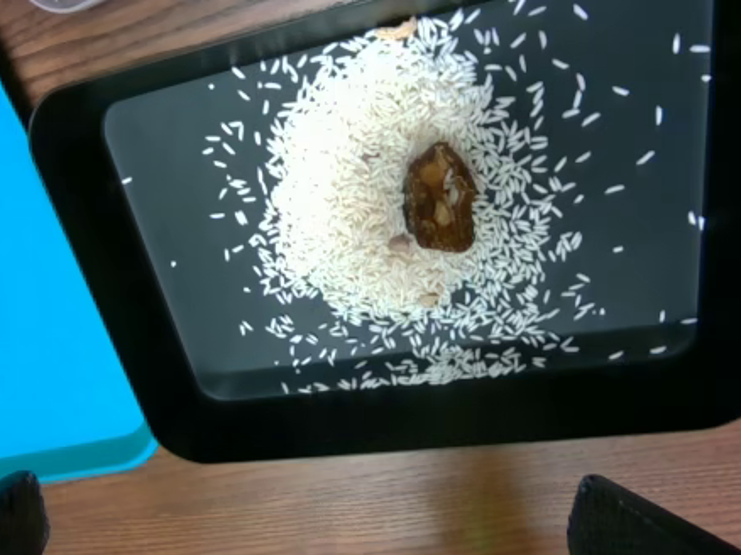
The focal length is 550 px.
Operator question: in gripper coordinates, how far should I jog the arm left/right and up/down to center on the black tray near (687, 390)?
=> right by 16.9cm / down by 6.4cm
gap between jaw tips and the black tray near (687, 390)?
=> 22.4cm
